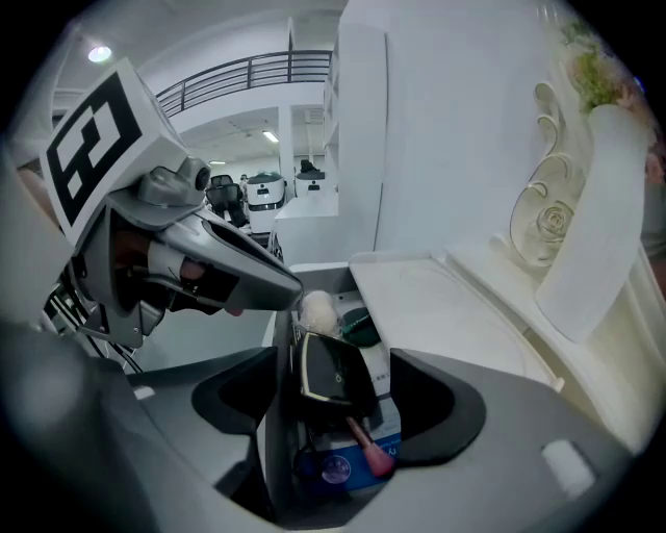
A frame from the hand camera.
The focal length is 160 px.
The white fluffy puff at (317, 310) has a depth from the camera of 0.177m.
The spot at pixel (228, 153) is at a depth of 2.658m.
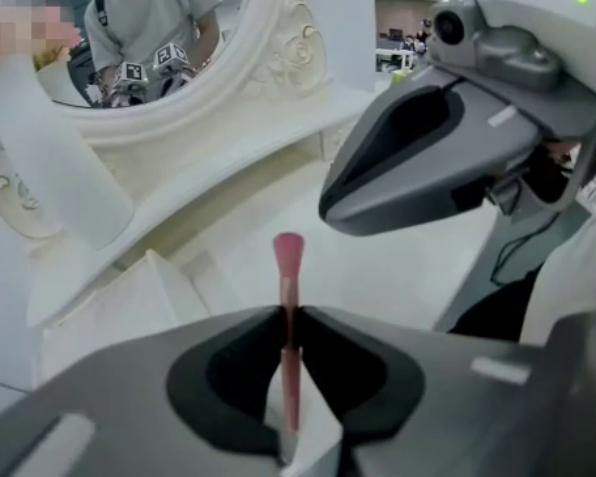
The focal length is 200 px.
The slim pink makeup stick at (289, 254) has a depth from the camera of 0.122m.
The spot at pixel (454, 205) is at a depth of 0.070m.
